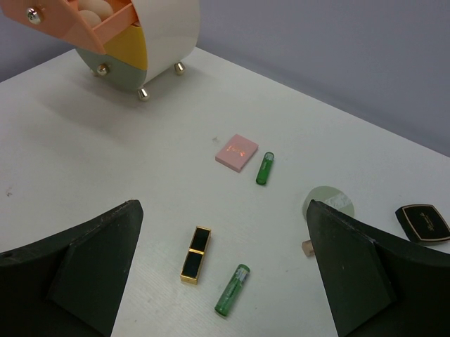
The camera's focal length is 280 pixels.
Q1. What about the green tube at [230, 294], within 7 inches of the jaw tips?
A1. no

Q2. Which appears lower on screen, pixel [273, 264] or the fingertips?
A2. pixel [273, 264]

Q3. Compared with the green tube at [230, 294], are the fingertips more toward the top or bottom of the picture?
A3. top

